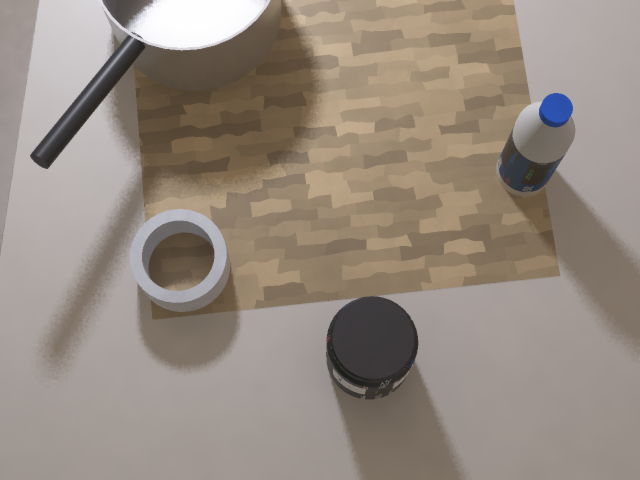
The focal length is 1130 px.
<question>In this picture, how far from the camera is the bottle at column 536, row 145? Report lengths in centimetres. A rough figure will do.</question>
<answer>111cm</answer>
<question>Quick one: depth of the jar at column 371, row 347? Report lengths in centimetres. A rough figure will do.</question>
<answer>108cm</answer>
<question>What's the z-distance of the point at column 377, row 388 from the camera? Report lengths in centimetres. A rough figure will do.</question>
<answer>109cm</answer>
